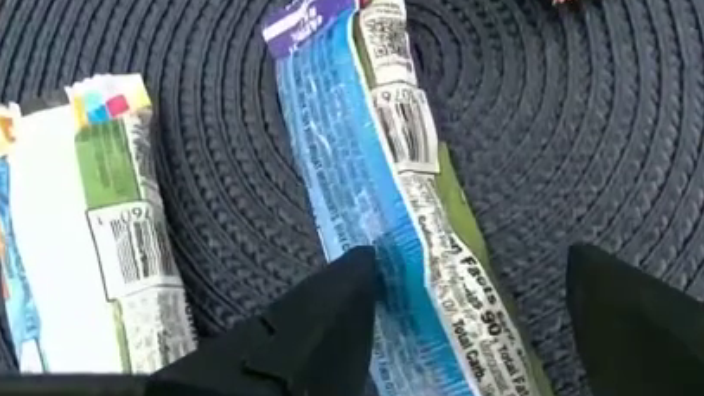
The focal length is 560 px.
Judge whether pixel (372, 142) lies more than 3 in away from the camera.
yes
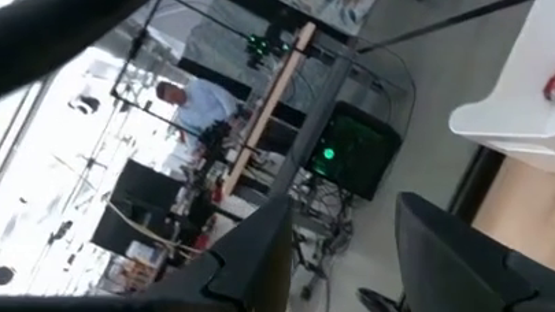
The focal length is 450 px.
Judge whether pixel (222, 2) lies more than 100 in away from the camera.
yes
